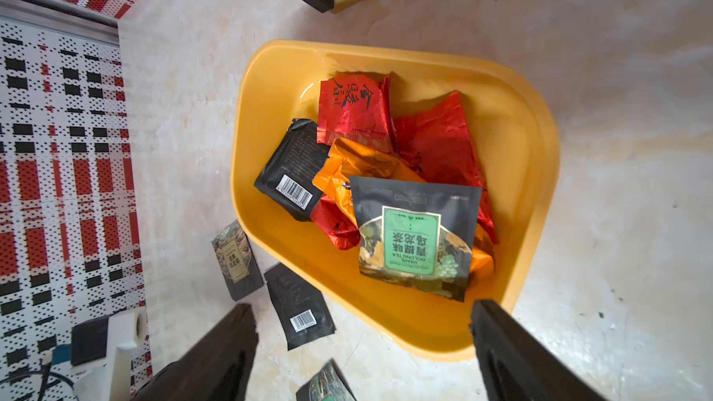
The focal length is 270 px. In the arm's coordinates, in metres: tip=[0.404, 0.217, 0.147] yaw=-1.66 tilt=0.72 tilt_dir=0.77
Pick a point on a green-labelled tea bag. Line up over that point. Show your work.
Green-labelled tea bag: pixel (411, 238)
Going straight down, the gripper lands at: (442, 253)
Offset right in the image ≈ -0.019 m
Offset up in the image ≈ 0.008 m
Image right, in the arm's axes = (cos(yaw), sin(yaw)) = (cos(-1.66), sin(-1.66)) = (-0.089, -0.996)
Image up, in the arm's axes = (-sin(yaw), cos(yaw)) = (0.996, -0.089)
Move = offset right * image right + offset up * image up = -0.019 * (-0.089, -0.996) + 0.008 * (0.996, -0.089) = (0.010, 0.018) m
Goal = tip + move = (0.404, 0.217) + (0.010, 0.018) = (0.414, 0.235) m
Length of the move = sqrt(0.010^2 + 0.018^2) = 0.021 m
Lined up to begin with (within 0.02 m)? 0.021 >= 0.02, so no
